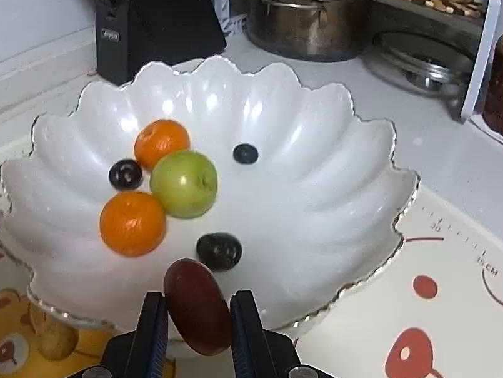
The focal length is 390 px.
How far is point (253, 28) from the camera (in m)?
0.541
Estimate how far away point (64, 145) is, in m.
0.310
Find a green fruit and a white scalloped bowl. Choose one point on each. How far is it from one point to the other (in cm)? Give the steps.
Green fruit: at (183, 179), depth ≈ 26.6 cm
White scalloped bowl: at (311, 213), depth ≈ 28.5 cm
Gap across the image ≈ 10.0 cm
Depth gap = 28.5 - 26.6 = 1.9 cm
Distance = √(gap across the image² + depth gap²) = √(10.0² + 1.9²) = 10.2 cm
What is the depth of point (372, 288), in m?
0.244
